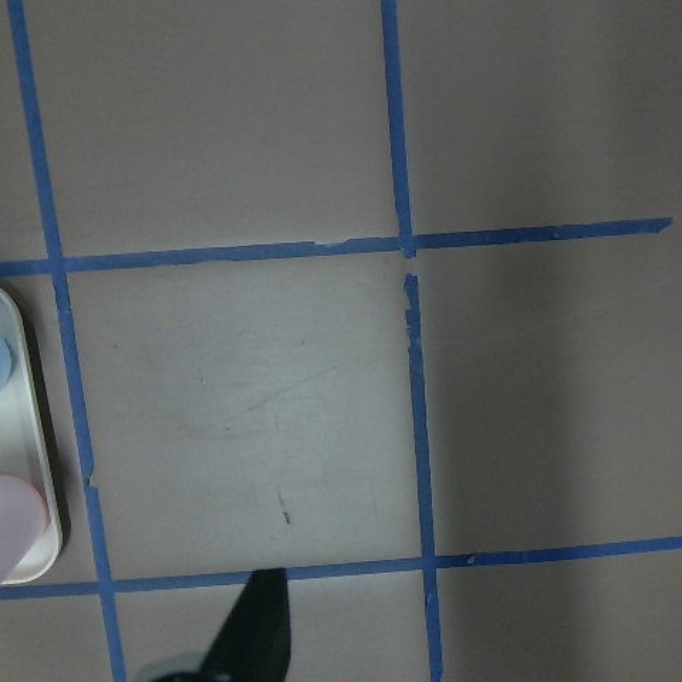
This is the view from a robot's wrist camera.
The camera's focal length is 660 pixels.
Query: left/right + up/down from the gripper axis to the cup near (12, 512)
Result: left by 292 mm and down by 84 mm
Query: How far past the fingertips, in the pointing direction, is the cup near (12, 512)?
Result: 261 mm
